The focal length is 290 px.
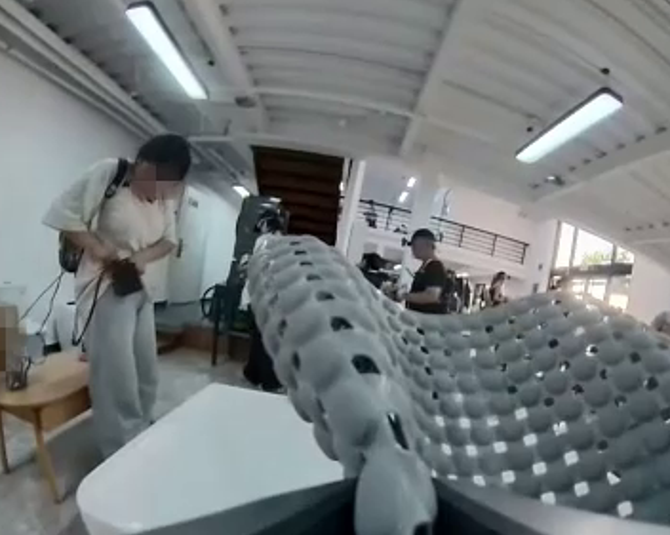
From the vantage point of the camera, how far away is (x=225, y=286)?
3.020 m

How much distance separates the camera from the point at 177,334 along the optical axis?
127.98 inches

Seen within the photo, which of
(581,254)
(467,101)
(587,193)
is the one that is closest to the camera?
(467,101)

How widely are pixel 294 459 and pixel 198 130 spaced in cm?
397.1

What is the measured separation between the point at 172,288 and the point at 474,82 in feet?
15.550

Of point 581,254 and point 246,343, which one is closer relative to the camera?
point 246,343

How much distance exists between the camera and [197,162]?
4.340 metres

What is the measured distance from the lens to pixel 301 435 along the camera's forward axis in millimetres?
800

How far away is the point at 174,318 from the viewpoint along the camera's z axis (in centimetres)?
386.4

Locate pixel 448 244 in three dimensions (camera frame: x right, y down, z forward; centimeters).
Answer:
(224.1, -52.5, 555.7)

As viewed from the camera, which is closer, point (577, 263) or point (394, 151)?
point (394, 151)

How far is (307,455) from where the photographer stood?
0.701 meters

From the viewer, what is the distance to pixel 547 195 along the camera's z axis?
301.5 cm

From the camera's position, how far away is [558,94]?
1725mm

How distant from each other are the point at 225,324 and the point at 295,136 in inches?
88.08

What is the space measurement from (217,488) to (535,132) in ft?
10.789

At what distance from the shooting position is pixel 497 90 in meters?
1.999

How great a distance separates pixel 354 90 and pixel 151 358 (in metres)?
2.651

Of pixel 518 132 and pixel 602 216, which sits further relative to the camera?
pixel 602 216

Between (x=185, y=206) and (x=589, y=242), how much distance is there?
773.5cm

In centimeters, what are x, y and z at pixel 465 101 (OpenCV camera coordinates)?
(104.9, -150.9, 228.7)

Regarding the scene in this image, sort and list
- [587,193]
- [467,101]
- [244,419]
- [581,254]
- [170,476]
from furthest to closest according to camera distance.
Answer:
[581,254]
[587,193]
[467,101]
[244,419]
[170,476]

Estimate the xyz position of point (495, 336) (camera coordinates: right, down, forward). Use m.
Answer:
(0.119, 0.048, 0.187)
